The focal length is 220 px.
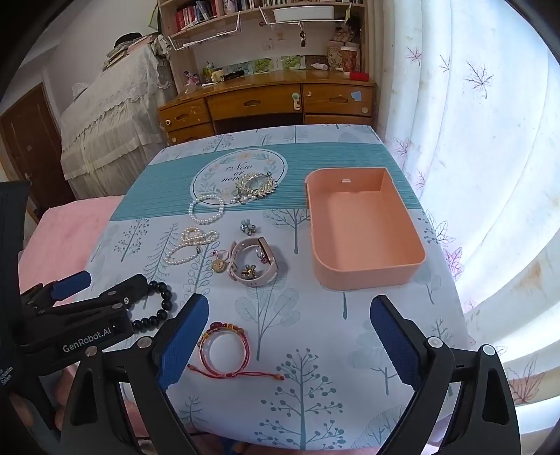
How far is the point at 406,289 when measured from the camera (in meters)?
0.229

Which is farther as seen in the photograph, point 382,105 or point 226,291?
point 382,105

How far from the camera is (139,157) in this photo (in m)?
1.062

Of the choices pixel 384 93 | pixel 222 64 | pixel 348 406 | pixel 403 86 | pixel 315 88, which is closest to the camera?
pixel 348 406

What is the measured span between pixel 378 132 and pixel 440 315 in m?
0.831

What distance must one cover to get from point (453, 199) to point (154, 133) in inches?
59.02

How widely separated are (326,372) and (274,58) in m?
1.633

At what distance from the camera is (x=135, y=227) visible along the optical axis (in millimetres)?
355

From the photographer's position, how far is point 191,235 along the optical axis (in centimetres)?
32.1

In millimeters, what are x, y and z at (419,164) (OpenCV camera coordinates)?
(375, -220, 511)

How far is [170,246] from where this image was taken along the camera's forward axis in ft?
1.022

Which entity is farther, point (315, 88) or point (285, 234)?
point (315, 88)

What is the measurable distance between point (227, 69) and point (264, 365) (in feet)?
5.571

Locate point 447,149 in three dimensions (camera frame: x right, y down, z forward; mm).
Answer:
(306, -176, 305)

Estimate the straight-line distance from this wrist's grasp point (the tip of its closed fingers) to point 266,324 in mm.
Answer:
115

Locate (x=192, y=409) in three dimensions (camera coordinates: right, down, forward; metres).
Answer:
(-0.105, 0.183, 0.162)

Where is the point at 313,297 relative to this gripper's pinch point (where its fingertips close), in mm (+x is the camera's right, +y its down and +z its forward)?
(27, 28, 111)

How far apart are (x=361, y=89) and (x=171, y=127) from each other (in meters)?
1.054

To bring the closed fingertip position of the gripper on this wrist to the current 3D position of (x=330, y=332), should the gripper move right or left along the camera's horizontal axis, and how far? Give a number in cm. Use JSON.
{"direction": "right", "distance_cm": 4.3}

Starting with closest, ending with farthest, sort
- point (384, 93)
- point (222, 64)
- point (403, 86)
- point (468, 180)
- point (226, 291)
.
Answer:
point (226, 291) → point (468, 180) → point (403, 86) → point (384, 93) → point (222, 64)

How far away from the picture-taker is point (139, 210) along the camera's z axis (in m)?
0.389

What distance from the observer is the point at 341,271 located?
0.207 meters

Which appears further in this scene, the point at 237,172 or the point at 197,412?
the point at 237,172

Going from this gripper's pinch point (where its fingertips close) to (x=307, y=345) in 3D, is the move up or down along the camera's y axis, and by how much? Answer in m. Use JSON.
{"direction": "down", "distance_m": 0.073}

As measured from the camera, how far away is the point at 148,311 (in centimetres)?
24.2

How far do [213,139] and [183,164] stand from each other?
13.8 centimetres

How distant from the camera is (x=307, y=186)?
290mm
